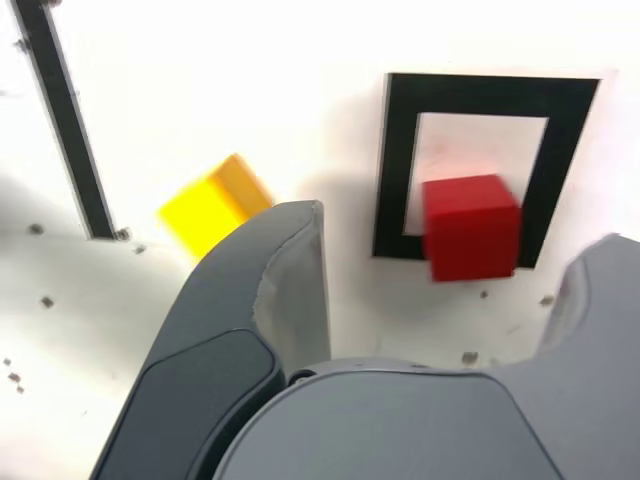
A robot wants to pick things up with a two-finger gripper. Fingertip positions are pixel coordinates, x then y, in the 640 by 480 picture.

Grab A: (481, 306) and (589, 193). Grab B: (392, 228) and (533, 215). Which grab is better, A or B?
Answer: B

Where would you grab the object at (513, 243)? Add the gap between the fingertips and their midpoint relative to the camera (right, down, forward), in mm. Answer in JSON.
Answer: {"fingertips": [[401, 225], [523, 214]], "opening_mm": 64, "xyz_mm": [78, -11, 211]}

